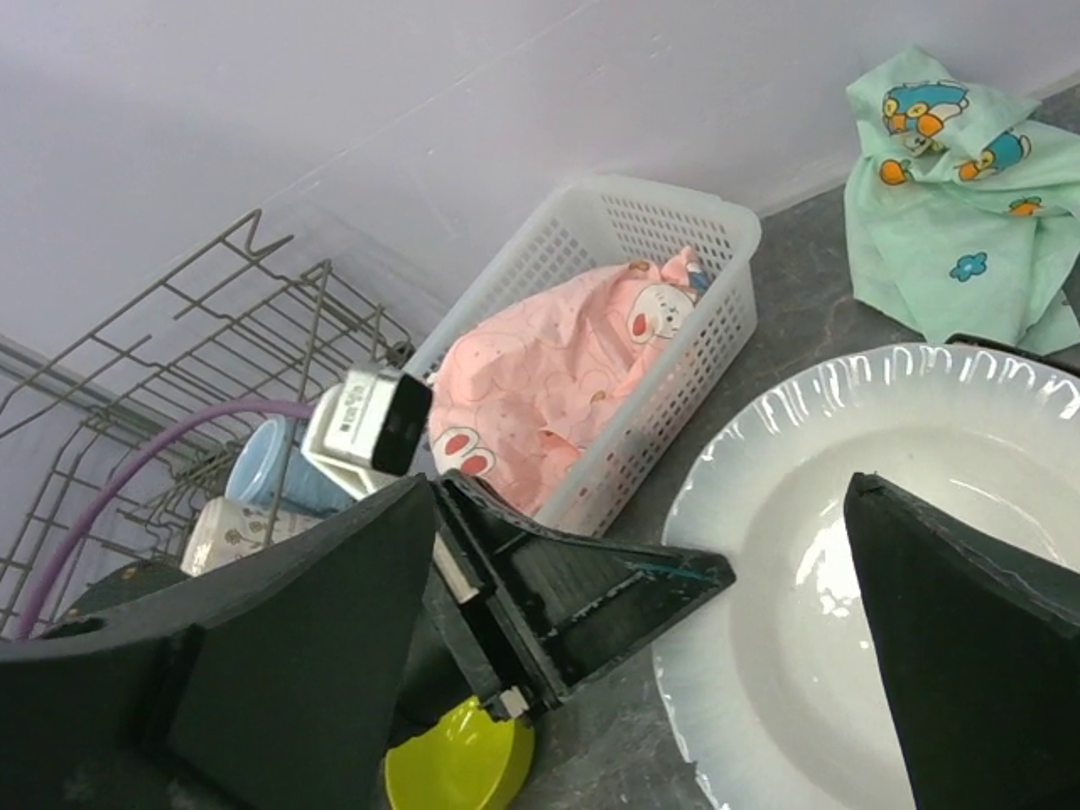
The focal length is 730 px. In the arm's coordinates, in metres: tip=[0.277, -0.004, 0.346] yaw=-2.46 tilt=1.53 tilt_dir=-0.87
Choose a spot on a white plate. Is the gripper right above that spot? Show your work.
White plate: pixel (974, 426)
Going straight down, the gripper lands at: (954, 770)
Offset right in the picture ≈ 0.063 m
Offset up in the picture ≈ 0.083 m
Picture right, in the arm's axes = (cos(yaw), sin(yaw)) = (cos(-2.46), sin(-2.46)) = (-0.777, -0.630)
Picture up, in the arm's axes = (-sin(yaw), cos(yaw)) = (0.630, -0.777)
Move = offset right * picture right + offset up * picture up = 0.063 * (-0.777, -0.630) + 0.083 * (0.630, -0.777) = (0.003, -0.104) m
Goal = tip + move = (0.277, -0.004) + (0.003, -0.104) = (0.280, -0.108) m
Length of the move = sqrt(0.003^2 + (-0.104)^2) = 0.104 m
Lined up (within 0.02 m)? 0.104 >= 0.02, so no
